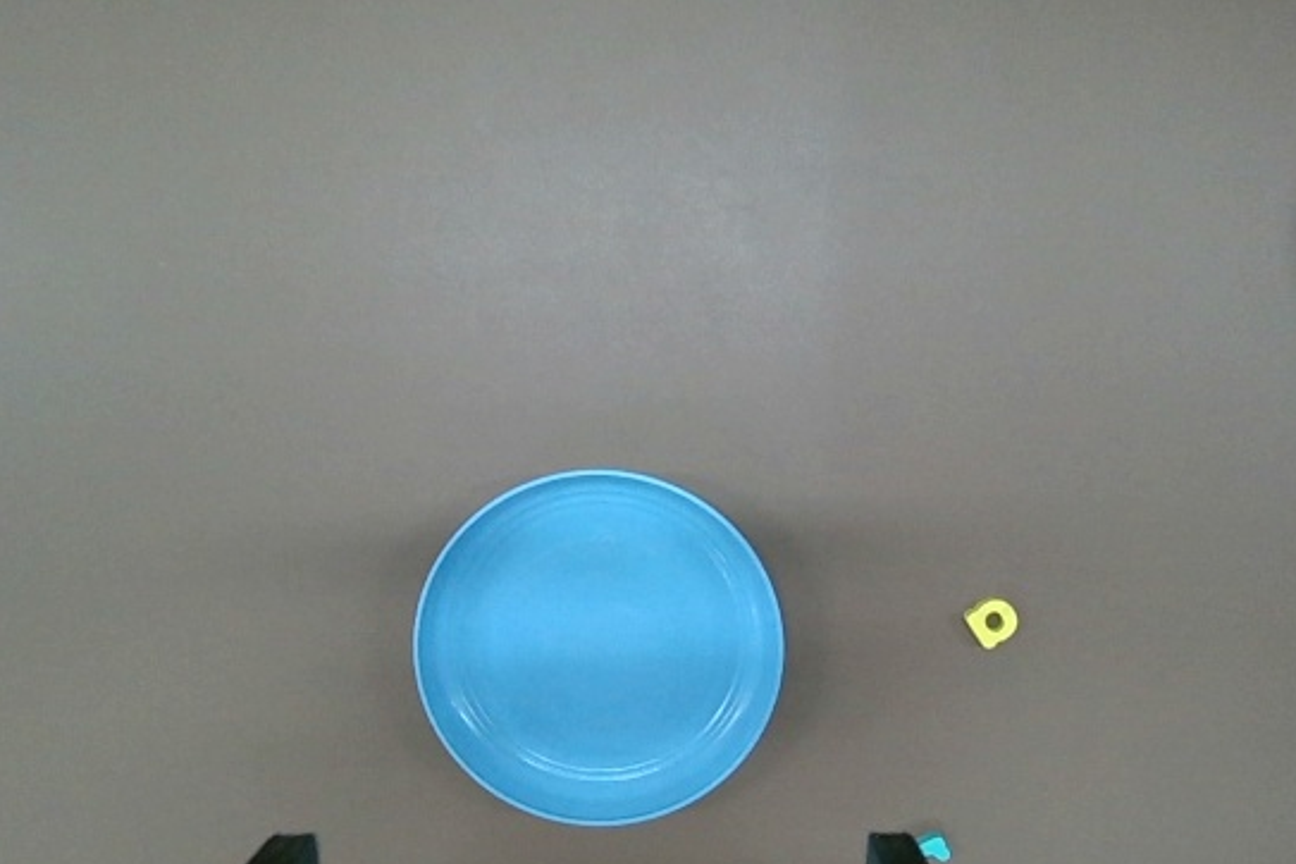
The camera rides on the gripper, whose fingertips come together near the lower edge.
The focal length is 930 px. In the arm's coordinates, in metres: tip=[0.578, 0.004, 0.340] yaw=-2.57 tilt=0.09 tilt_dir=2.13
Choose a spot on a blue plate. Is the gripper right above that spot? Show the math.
Blue plate: at (602, 636)
Where the gripper would land: (635, 505)
Gap right in the image ≈ -0.021 m
Gap up in the image ≈ -0.073 m
Image right, in the arm's axes = (cos(yaw), sin(yaw)) = (cos(-2.57), sin(-2.57)) = (-0.841, -0.541)
Image up, in the arm's axes = (-sin(yaw), cos(yaw)) = (0.541, -0.841)
Move = gap right × image right + gap up × image up = -0.021 × (-0.841, -0.541) + (-0.073) × (0.541, -0.841) = (-0.022, 0.073) m
Goal = tip + move = (0.578, 0.004) + (-0.022, 0.073) = (0.556, 0.077) m
Distance to move = √((-0.022)² + 0.073²) = 0.076 m
Lined up (within 0.02 m)? 0.076 ≥ 0.02, so no
